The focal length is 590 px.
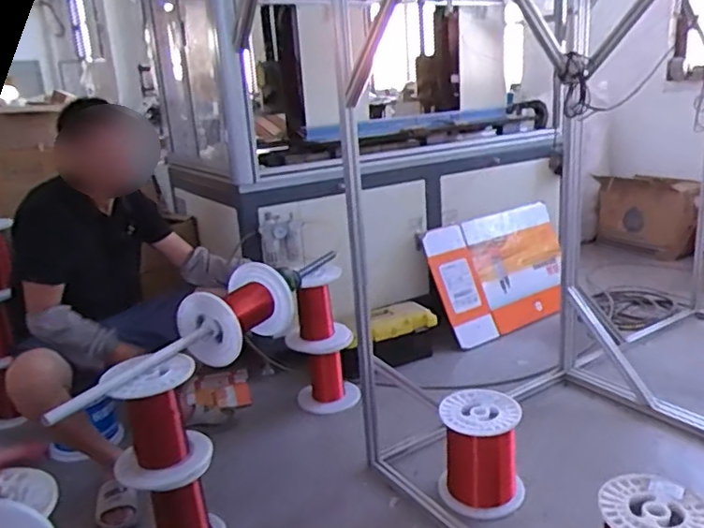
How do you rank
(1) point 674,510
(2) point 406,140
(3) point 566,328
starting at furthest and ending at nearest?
(2) point 406,140 > (3) point 566,328 > (1) point 674,510

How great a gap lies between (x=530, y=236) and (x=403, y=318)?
0.784 m

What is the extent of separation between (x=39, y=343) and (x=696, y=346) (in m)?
2.096

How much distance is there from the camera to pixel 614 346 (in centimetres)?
201.7

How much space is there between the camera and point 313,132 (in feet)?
7.385

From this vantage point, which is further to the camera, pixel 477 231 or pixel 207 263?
pixel 477 231

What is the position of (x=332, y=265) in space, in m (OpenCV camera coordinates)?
(-0.065, 0.005, 2.019)

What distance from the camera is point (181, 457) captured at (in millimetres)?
1389

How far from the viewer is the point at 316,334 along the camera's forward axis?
1.930 m

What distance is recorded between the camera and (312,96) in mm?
2141

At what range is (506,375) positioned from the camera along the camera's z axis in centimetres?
206.1

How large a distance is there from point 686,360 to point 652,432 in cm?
42.9

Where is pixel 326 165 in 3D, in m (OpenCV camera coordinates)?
(-0.093, -0.357, 2.149)

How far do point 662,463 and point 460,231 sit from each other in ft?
3.778

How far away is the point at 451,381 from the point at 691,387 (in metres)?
0.762

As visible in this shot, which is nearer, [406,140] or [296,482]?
[296,482]

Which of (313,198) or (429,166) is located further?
(429,166)

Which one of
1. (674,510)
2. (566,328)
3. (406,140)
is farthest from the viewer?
(406,140)

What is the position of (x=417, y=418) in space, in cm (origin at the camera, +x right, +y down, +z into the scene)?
(19.4, 46.0, 177.7)

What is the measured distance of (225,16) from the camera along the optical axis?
181.5 cm

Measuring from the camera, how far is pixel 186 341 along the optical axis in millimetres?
1408

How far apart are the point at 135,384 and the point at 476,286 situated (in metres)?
1.488

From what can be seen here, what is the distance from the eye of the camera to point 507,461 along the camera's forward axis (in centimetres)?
142.1
